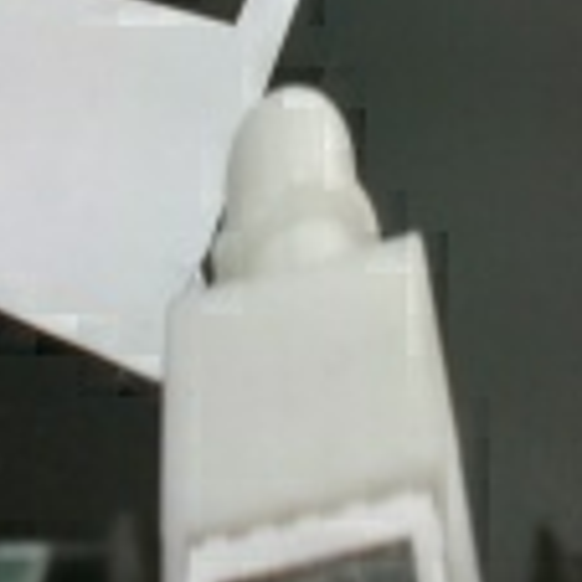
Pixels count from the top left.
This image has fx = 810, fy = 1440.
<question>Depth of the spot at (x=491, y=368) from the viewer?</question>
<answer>12.3 cm</answer>
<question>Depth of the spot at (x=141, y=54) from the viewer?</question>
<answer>16.4 cm</answer>
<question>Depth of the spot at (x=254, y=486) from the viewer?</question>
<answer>8.0 cm</answer>
